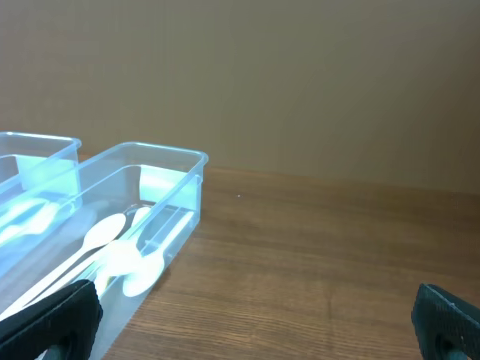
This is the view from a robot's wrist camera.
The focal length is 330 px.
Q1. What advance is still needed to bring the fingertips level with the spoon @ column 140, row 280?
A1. 18.6 cm

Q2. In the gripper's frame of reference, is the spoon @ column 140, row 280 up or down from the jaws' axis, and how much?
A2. 16.2 cm down

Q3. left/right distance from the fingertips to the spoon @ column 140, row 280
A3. 12.0 cm left

